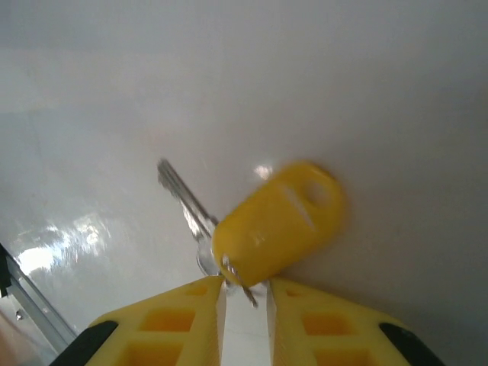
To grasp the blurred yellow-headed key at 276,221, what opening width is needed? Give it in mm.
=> Close to 21 mm.
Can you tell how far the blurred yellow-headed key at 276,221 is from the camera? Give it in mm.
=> Around 76 mm.
